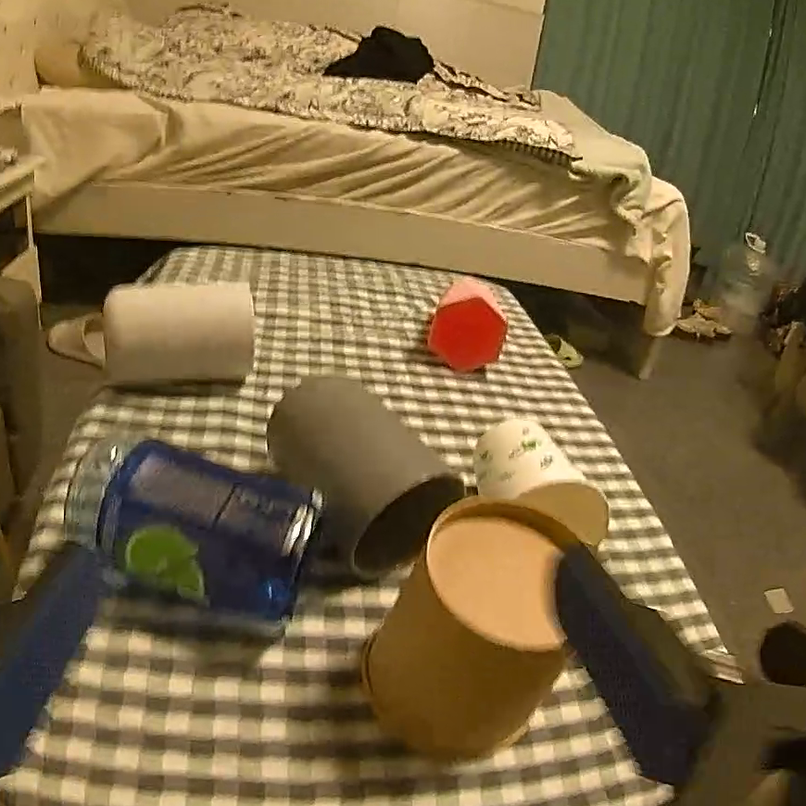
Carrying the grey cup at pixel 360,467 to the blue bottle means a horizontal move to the left in the frame.
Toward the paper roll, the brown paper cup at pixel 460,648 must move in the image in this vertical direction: up.
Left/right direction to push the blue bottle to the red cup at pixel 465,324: right.
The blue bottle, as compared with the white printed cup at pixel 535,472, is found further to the left in the image.
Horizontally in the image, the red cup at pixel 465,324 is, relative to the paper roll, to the right.
